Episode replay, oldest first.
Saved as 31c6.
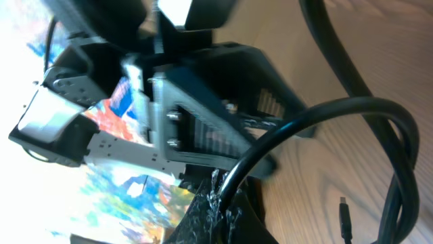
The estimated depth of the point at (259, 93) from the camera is 16.9 centimeters.
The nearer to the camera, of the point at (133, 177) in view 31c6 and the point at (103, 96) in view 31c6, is the point at (103, 96) in view 31c6.
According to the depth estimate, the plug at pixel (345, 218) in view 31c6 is 25.6 centimeters from the camera.
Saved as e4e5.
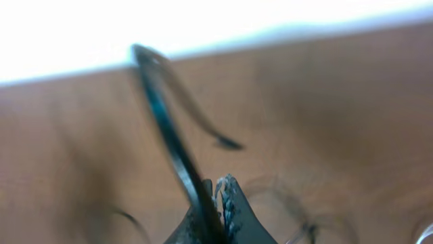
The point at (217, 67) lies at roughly 45.8 centimeters from the camera.
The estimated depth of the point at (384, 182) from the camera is 31.3 centimeters.
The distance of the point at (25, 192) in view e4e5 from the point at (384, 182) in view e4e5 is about 65.8 centimeters.
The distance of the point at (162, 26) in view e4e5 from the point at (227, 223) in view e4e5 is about 48.4 centimeters.
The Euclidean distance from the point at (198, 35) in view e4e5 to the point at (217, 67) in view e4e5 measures 9.6 centimeters.
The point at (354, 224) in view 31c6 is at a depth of 24.7 centimeters.
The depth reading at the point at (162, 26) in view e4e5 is 47.0 centimeters.
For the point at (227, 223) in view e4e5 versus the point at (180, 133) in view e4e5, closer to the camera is the point at (227, 223) in view e4e5.
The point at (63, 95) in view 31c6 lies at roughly 23.0 centimeters from the camera.
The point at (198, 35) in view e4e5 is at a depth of 49.2 centimeters.
